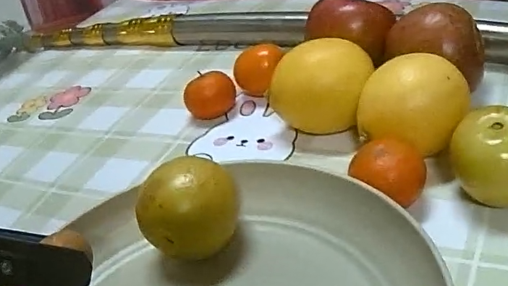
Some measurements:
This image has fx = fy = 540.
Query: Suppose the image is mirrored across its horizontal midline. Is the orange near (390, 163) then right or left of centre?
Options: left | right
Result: right
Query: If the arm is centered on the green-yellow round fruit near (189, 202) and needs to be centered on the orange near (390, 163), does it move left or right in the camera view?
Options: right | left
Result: right
